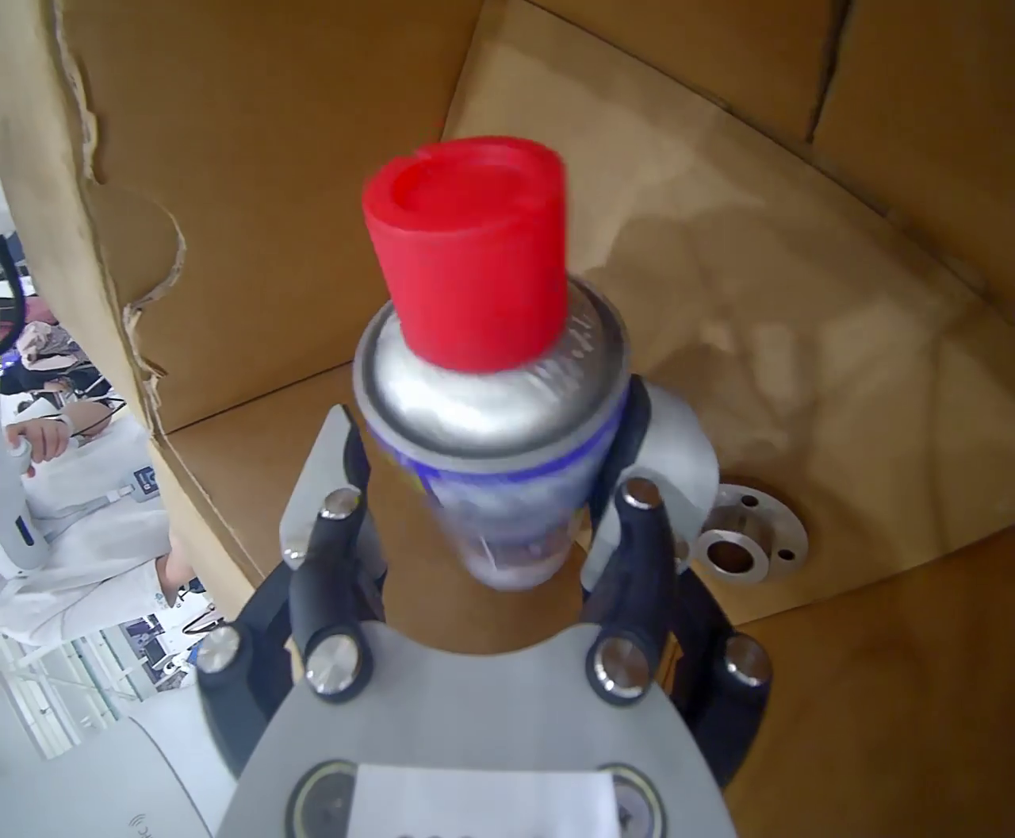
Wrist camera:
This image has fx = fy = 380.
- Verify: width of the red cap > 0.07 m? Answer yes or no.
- no
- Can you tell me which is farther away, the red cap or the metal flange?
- the metal flange
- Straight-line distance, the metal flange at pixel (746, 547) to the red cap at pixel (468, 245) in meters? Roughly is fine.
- 0.17 m
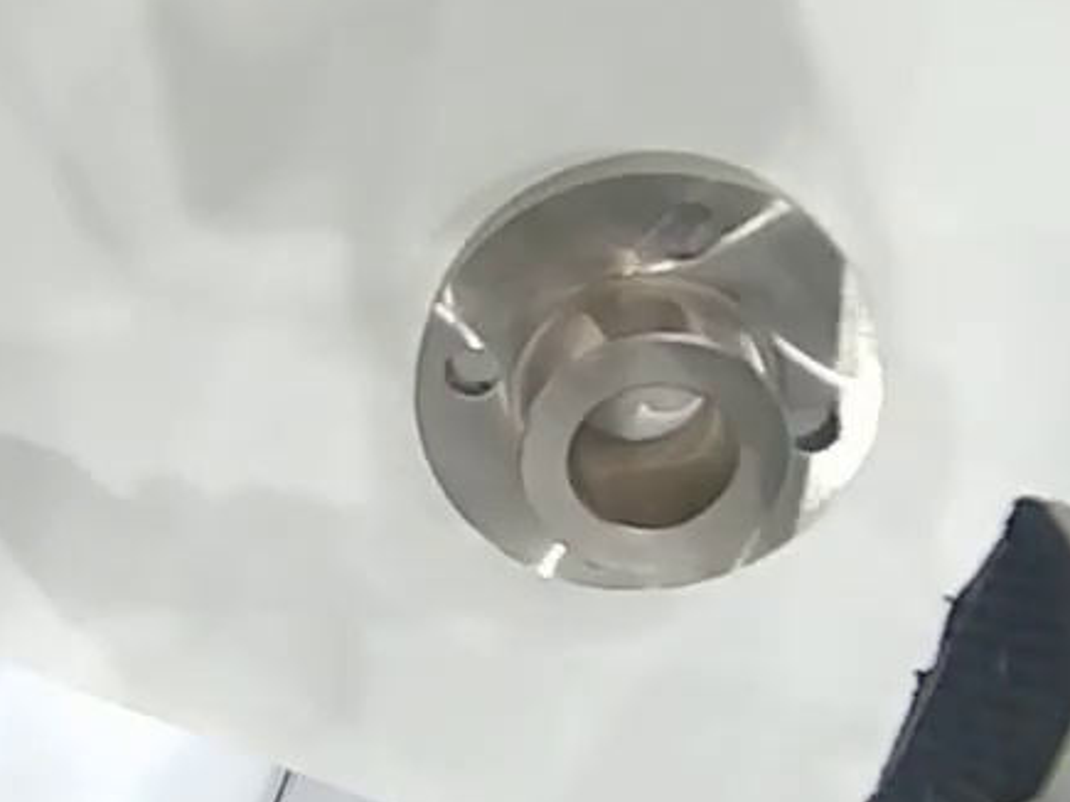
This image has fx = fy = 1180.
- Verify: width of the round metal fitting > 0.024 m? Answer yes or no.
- yes
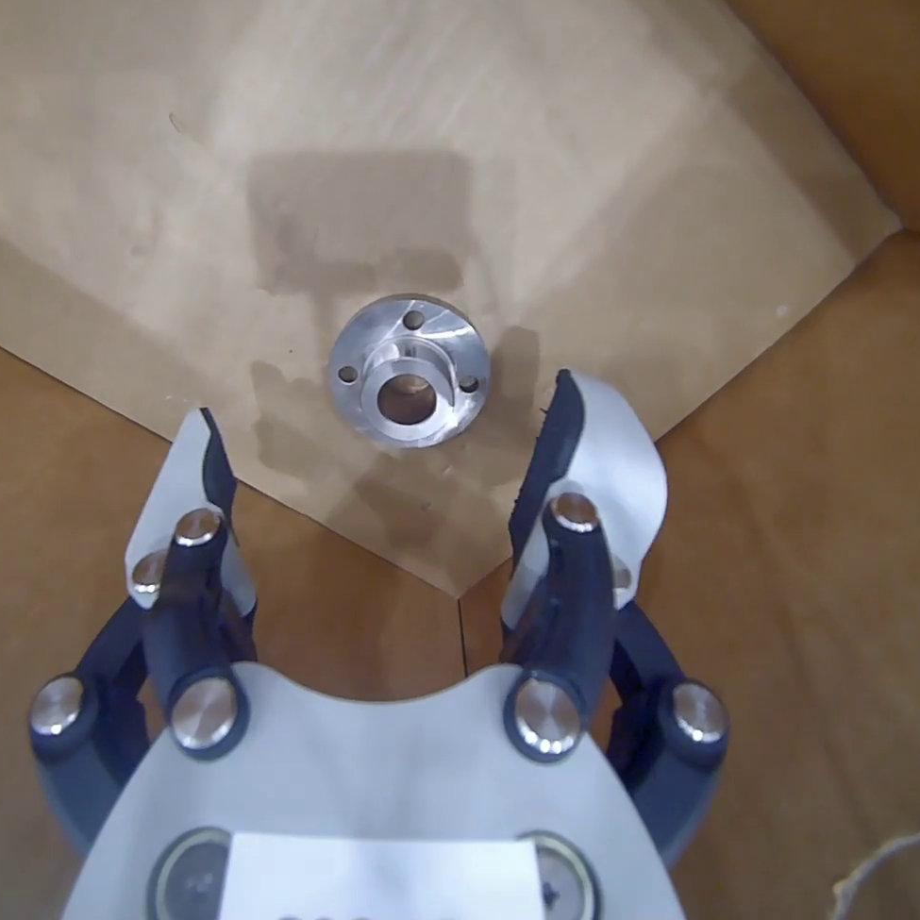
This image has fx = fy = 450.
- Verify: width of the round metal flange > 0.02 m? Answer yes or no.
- yes
